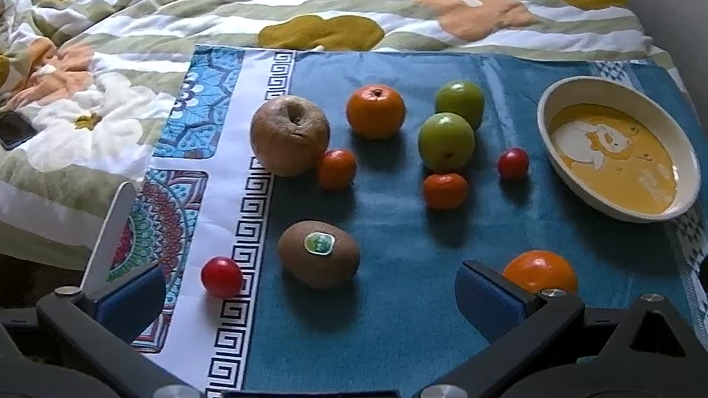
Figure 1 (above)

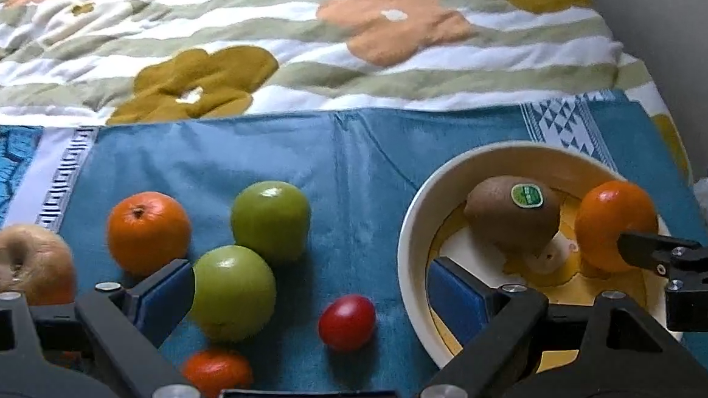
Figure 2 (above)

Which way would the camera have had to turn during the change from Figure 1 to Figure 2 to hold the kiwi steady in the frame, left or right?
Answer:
Right
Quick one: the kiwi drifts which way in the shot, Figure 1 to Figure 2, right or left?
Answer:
Right
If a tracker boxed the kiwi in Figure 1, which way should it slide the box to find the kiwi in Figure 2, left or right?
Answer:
Right
